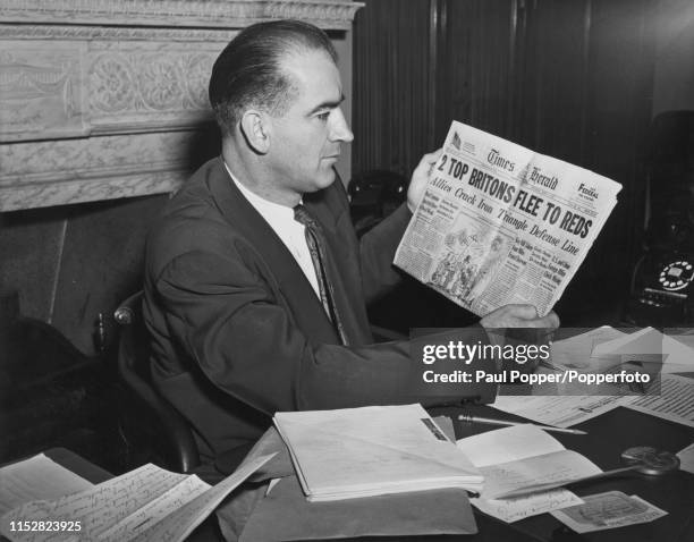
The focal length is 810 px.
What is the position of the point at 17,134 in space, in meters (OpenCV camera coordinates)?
(-0.98, -0.41, 2.42)

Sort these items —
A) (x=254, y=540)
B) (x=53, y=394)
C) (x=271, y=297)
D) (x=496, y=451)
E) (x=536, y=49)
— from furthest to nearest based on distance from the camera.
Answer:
1. (x=536, y=49)
2. (x=53, y=394)
3. (x=271, y=297)
4. (x=496, y=451)
5. (x=254, y=540)

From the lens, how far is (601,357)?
1549mm

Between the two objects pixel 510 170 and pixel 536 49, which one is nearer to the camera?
pixel 510 170

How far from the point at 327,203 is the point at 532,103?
2.26 meters

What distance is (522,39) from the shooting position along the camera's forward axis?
3.78m

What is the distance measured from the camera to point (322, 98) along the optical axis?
1638 mm

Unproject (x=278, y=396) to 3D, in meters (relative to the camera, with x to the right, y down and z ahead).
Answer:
(-0.12, 0.21, 1.36)

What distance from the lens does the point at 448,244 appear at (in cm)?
169

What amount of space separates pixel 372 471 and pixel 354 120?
2588 millimetres

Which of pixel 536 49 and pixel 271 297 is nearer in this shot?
pixel 271 297

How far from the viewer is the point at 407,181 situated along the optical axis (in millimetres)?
3109

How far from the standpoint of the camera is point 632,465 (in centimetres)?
116

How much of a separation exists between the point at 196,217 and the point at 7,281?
1.88m

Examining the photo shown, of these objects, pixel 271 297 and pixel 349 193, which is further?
pixel 349 193

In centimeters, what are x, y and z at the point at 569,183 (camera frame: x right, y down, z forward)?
(41, -16, 149)

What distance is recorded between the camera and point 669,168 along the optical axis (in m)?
4.05

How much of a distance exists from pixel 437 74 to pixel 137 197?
1362 millimetres

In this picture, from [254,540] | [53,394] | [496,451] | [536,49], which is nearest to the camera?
[254,540]

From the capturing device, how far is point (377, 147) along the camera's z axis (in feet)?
11.4

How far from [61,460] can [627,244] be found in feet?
13.0

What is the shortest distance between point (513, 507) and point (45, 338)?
7.88 feet

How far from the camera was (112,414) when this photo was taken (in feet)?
5.29
